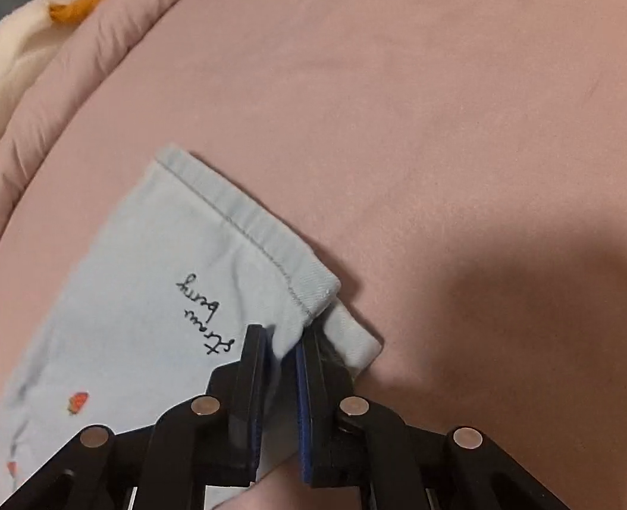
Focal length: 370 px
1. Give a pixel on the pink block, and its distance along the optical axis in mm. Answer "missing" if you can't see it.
missing
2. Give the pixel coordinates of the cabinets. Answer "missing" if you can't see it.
missing
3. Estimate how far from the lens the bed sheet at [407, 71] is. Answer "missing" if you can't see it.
136 mm.
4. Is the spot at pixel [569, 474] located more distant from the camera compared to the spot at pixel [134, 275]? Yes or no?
No.
